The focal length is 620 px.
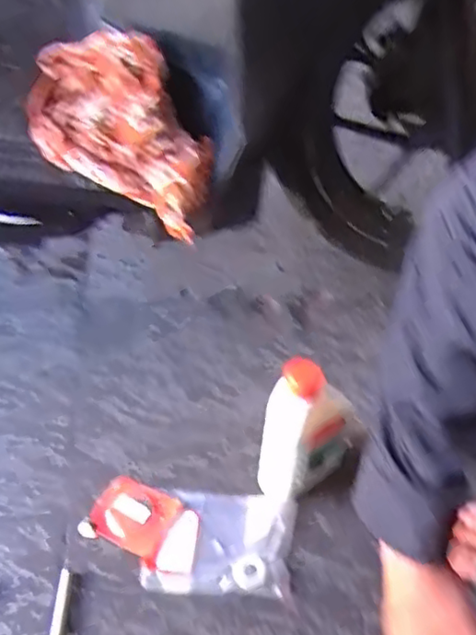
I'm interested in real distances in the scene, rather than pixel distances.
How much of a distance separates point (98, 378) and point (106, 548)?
0.23 metres

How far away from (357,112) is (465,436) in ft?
1.54

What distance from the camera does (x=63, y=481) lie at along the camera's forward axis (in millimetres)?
673

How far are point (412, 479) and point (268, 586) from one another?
25.3cm

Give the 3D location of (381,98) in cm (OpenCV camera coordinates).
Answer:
(17.7, -26.1, 82.6)

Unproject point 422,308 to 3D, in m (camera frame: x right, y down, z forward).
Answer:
(0.111, -0.003, 0.383)

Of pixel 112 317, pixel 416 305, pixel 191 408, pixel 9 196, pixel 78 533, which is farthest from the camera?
pixel 112 317

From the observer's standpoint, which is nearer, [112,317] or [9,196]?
[9,196]

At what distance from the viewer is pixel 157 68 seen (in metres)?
0.55

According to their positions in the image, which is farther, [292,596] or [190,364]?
[190,364]

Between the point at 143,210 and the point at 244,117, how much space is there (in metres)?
0.12

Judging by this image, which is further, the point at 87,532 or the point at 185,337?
the point at 185,337

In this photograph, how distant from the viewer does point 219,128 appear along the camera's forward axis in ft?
1.94

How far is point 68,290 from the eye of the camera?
2.879ft

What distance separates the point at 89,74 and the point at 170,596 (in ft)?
1.59

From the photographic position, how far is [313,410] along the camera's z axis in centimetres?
53.7

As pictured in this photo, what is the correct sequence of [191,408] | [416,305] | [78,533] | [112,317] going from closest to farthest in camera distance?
1. [416,305]
2. [78,533]
3. [191,408]
4. [112,317]

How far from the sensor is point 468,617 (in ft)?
1.28

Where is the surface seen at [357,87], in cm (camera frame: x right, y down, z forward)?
(13.0, -24.2, 73.1)

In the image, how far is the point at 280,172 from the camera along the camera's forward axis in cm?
83.8

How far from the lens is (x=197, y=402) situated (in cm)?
73.1

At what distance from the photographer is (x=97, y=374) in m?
0.77

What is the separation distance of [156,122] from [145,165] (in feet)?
0.11
